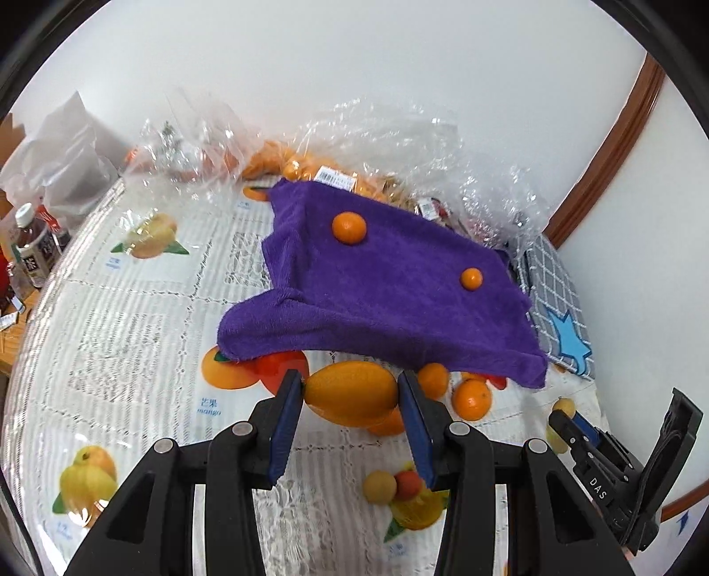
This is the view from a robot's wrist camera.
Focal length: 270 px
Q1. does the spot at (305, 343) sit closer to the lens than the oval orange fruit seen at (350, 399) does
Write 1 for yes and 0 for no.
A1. 0

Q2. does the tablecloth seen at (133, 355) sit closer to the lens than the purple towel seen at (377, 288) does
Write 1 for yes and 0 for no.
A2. 1

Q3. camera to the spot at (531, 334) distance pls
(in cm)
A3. 31.3 cm

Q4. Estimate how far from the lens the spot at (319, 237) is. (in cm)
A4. 30.4 cm

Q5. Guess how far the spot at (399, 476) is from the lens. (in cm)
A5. 16.8 cm

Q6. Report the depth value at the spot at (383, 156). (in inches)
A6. 15.6 in

